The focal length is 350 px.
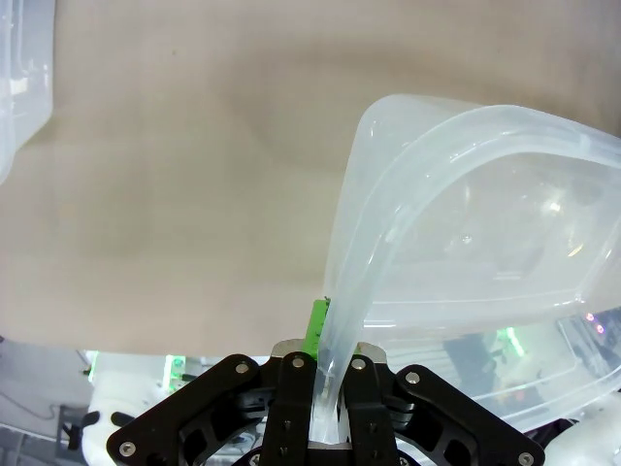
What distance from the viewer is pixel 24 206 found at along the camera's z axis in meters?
0.268

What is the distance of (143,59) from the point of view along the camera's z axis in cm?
22.7

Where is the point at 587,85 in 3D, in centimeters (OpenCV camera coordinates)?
(31.0, -17.0, 27.8)

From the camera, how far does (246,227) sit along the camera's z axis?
1.043 feet

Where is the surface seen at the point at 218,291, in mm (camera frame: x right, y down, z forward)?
(-95, 55, 352)

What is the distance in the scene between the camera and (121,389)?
0.453m

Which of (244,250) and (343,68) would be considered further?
(244,250)

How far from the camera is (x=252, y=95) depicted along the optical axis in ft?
0.843

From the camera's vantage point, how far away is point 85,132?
0.247 meters

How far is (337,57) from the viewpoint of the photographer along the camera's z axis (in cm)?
24.9

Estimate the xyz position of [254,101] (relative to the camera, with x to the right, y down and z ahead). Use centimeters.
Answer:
(-4.4, -10.7, 26.0)

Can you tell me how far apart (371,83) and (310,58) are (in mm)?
54

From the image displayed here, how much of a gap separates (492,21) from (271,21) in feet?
0.634

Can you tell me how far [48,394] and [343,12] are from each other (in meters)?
2.599

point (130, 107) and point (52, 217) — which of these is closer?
point (130, 107)

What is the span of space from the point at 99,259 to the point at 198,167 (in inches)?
5.84

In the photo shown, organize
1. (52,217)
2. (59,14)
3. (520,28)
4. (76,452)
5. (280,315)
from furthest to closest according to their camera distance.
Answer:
(76,452), (280,315), (52,217), (520,28), (59,14)

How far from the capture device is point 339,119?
0.277m

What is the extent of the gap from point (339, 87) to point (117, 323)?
0.344m

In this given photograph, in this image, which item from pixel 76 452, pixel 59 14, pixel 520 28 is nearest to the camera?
pixel 59 14

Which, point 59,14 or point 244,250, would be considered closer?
point 59,14

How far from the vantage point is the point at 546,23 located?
0.241 m

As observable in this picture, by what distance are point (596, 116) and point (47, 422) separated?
3.234 metres
